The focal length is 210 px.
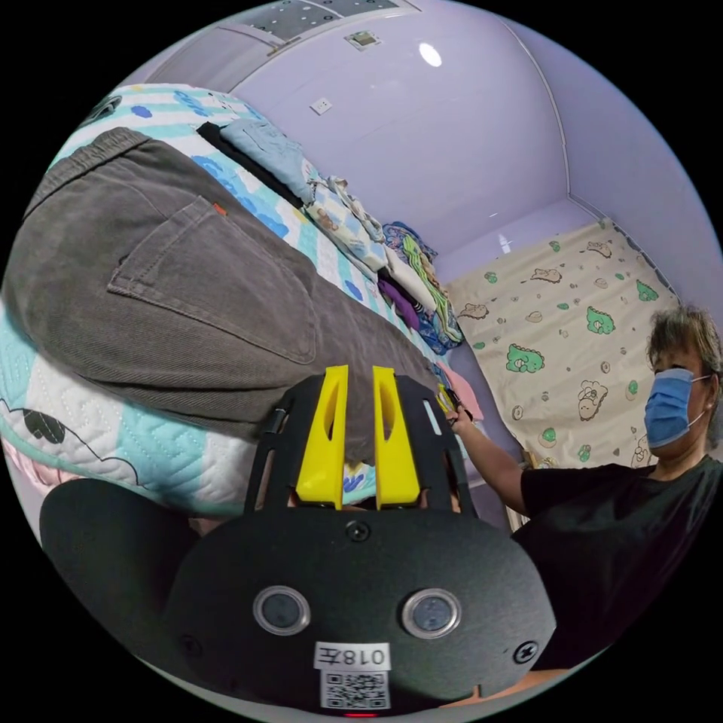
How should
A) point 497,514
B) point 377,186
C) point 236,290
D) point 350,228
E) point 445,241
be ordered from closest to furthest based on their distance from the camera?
point 236,290, point 350,228, point 497,514, point 377,186, point 445,241

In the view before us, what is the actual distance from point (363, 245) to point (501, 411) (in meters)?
1.400

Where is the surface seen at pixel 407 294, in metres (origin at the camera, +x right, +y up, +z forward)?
(0.235, 0.382, 1.075)

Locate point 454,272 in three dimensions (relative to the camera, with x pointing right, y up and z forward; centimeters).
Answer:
(95.5, 99.2, 197.8)

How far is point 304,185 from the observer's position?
0.499 meters

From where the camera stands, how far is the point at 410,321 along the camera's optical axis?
1.148m

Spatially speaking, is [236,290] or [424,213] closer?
[236,290]

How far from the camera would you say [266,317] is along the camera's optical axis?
0.188 metres

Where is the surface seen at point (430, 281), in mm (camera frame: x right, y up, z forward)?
(523, 670, 1536)

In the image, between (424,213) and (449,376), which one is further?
(424,213)

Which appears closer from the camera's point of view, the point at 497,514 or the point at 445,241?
the point at 497,514

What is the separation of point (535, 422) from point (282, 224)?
1763mm

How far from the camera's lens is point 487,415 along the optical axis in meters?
1.387

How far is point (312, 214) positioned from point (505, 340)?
1559 millimetres

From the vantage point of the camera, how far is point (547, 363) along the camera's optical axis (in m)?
1.212

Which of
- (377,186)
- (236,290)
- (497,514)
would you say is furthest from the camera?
(377,186)

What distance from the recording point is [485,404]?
1421mm

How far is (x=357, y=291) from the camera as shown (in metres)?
0.694

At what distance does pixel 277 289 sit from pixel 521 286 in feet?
6.661

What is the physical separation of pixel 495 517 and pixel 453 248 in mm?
2603

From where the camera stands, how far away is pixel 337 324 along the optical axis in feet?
1.249

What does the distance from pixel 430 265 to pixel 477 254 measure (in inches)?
22.56

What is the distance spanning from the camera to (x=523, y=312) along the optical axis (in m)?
1.400
